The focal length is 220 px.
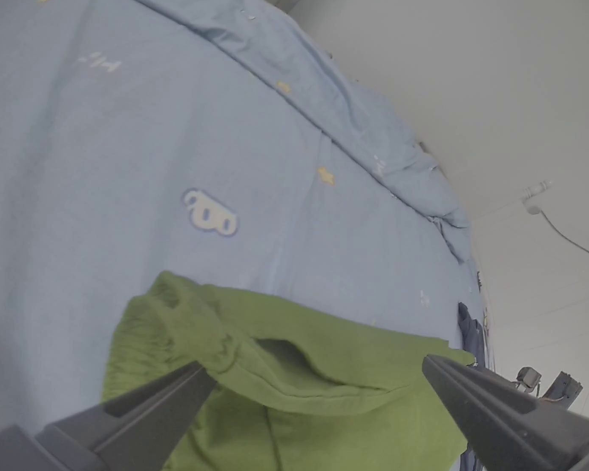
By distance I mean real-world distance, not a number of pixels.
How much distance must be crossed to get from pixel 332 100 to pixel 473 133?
4.543 feet

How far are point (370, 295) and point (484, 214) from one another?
1.201m

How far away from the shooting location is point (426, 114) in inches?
45.13

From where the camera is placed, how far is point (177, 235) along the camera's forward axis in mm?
158

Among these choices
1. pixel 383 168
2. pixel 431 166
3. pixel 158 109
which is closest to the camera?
pixel 158 109

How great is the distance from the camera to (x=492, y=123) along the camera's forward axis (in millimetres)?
1011

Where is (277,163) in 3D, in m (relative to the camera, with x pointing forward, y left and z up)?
(0.262, 0.022, 0.086)

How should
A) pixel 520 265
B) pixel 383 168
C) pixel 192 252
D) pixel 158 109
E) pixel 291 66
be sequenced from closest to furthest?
pixel 192 252, pixel 158 109, pixel 291 66, pixel 383 168, pixel 520 265

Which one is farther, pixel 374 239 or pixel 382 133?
pixel 382 133

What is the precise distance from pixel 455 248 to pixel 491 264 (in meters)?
0.449

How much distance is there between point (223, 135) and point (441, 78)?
4.645 feet

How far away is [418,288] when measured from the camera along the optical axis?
374mm

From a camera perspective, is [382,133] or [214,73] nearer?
[214,73]

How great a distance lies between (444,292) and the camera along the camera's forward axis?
0.466m

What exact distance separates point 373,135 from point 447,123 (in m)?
1.188

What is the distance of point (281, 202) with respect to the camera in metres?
0.239

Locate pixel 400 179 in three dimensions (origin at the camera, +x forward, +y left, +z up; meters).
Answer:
(0.463, -0.238, 0.133)

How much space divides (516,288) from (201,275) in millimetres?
1167

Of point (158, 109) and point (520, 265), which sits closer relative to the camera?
point (158, 109)

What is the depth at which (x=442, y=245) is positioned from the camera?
23.92 inches

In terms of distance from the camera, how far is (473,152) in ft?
3.915

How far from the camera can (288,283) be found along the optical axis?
0.202 m

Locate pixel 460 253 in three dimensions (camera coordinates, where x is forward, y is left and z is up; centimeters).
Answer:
(65.4, -58.8, -5.4)
